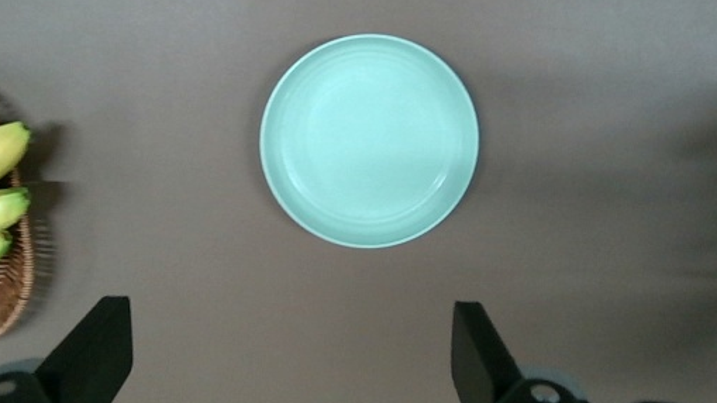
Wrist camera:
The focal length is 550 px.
Tell me the width of the plate in the real world. Use a full sentence. The plate measures 19.9 centimeters across.
If I'm looking through this camera, how far away is the plate? Use a full sentence. The plate lies at roughly 51.8 centimeters from the camera.
